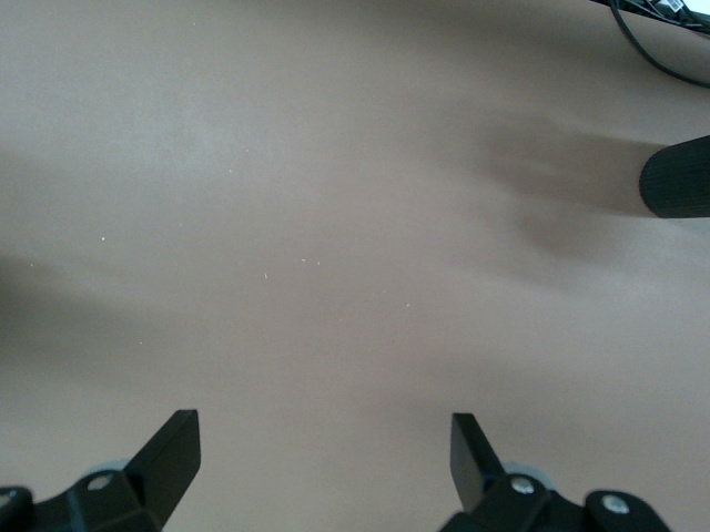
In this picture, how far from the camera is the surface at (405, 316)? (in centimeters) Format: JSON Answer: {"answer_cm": 57.5}
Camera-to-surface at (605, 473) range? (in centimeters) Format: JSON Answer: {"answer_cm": 60.0}
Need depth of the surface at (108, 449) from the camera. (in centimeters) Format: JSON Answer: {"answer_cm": 58.9}
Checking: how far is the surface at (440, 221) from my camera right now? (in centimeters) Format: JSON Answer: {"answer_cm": 56.3}
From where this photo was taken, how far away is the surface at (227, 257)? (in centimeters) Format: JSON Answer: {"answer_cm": 56.5}
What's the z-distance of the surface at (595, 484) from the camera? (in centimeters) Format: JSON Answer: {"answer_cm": 60.2}
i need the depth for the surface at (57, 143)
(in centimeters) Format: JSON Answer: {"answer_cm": 54.8}
